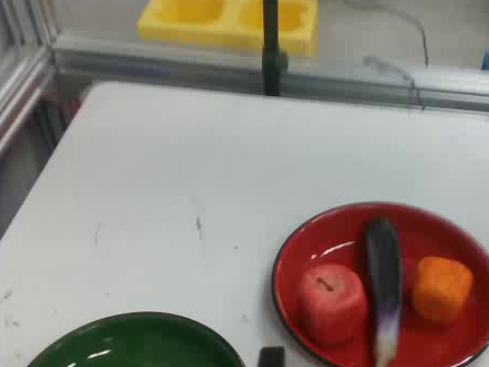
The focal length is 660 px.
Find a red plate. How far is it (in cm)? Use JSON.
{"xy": [450, 347], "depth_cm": 67.4}
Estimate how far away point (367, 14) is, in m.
2.713
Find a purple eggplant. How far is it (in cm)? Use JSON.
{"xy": [383, 288], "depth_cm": 69.0}
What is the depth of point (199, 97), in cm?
96.0
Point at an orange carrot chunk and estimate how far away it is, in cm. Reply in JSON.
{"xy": [441, 288], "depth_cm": 66.0}
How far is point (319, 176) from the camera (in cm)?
85.2
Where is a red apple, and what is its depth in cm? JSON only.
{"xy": [332, 304], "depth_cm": 63.1}
